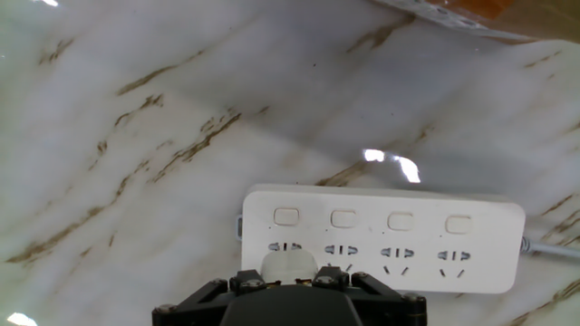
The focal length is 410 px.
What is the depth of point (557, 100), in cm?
31.3
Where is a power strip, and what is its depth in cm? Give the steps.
Pixel: (433, 241)
Endpoints: (243, 231), (519, 246)
Apparent span = sqrt((519 - 243)^2 + (246 - 231)^2) = 276 px
True span ≈ 20.6 cm
Depth = focal length * true span / apparent span = 410 * 20.6 / 276 = 30.6 cm
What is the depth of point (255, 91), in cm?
31.2
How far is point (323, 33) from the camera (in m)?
0.303
